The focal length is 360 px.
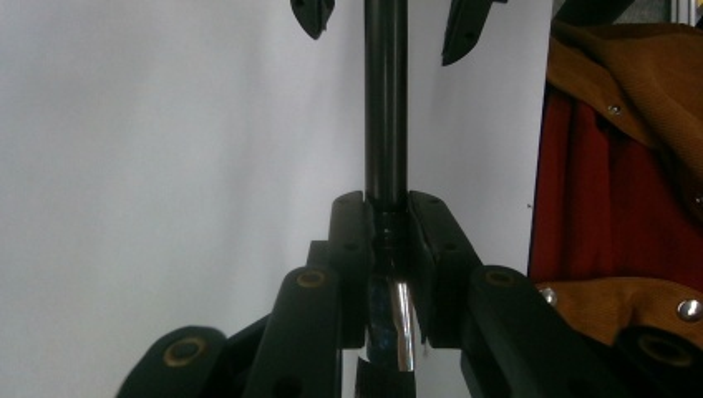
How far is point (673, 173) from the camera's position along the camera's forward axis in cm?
23.1

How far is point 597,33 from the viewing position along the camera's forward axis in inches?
12.59

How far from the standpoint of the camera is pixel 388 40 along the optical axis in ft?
0.260

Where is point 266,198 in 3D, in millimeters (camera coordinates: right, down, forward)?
(-40, 0, 169)

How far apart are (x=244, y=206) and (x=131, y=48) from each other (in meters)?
0.094

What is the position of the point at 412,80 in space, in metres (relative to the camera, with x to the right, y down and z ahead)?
(0.033, -0.063, 0.190)

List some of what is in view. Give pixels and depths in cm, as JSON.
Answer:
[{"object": "pen", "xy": [385, 100], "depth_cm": 8.2}]

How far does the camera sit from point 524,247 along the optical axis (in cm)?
18.2

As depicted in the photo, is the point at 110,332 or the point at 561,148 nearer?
the point at 110,332

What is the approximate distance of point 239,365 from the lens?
6.2 cm

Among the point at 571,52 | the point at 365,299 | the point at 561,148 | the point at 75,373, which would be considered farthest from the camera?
the point at 571,52

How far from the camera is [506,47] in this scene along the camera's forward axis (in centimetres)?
20.1

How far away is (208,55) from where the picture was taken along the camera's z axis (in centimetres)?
17.7

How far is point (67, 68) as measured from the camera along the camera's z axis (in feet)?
0.544

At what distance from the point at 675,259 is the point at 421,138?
0.583 feet

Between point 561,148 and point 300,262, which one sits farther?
point 561,148

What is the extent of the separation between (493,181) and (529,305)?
13.6 cm
